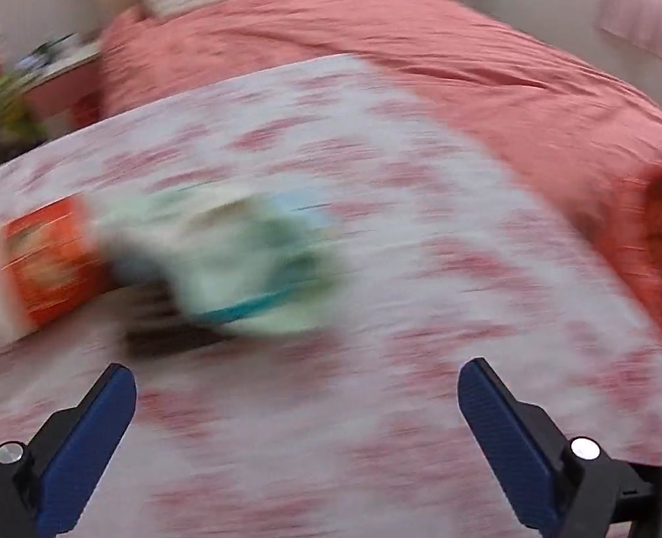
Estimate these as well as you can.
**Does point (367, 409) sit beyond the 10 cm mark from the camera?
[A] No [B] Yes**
[B] Yes

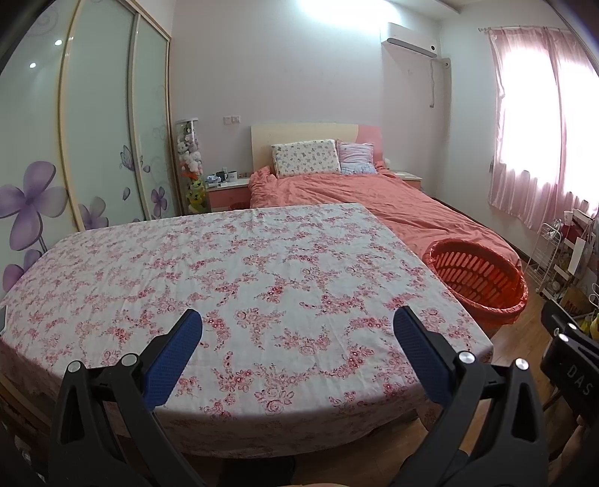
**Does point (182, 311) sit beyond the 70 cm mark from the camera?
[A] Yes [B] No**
[B] No

